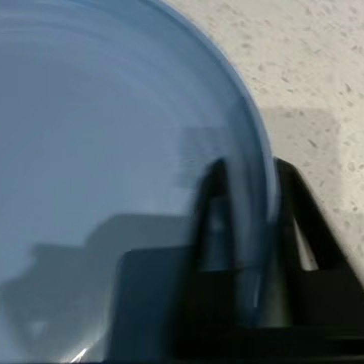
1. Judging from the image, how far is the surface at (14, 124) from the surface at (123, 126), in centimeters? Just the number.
4.7
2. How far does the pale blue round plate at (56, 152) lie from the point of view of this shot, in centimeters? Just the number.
14.8
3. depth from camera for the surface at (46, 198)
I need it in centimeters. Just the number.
14.2
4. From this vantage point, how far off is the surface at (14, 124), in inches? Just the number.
6.0
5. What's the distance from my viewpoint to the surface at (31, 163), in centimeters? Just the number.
14.7
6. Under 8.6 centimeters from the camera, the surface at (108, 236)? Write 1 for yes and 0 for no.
0
